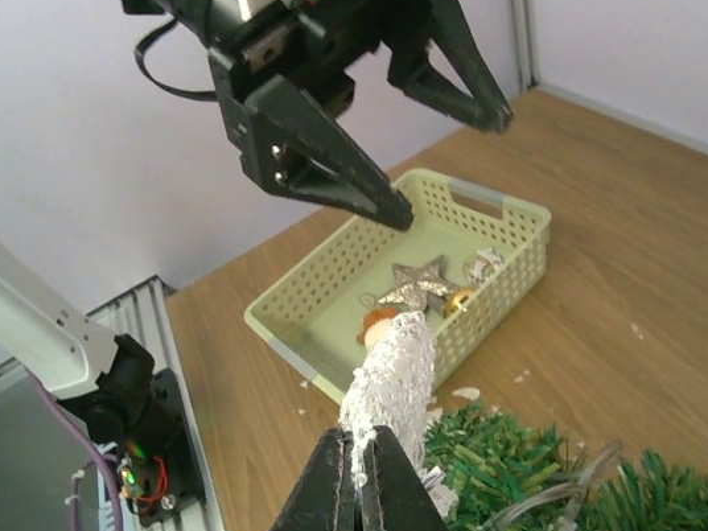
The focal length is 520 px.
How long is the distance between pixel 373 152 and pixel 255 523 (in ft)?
1.962

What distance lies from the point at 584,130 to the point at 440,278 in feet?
1.118

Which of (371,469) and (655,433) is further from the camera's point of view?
(655,433)

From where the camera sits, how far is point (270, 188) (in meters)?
0.243

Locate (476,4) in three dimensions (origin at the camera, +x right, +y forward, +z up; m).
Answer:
(0.191, 0.814, 0.409)

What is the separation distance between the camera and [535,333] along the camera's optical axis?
21.07 inches

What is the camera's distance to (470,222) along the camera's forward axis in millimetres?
640

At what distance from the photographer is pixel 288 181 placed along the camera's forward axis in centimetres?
24.0

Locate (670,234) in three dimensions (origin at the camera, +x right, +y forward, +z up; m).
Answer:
(0.351, 0.570, 0.034)

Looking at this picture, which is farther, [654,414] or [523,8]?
[523,8]

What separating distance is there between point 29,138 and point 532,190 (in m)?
0.652

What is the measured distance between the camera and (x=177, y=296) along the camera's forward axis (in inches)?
30.79

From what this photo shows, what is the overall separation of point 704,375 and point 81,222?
773mm

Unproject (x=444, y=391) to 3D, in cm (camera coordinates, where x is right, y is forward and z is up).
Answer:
(9.1, 52.0, -12.8)

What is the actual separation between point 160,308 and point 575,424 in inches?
23.28

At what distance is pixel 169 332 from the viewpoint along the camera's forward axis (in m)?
0.732

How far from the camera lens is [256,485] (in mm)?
515

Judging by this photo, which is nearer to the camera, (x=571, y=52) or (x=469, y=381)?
(x=469, y=381)

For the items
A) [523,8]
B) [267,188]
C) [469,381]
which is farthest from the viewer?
[523,8]

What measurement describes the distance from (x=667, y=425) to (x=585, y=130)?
46.9 centimetres

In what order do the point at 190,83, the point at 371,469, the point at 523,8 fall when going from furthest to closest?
the point at 523,8 > the point at 190,83 > the point at 371,469

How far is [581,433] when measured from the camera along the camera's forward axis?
448mm

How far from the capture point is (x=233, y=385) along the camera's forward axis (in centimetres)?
62.1
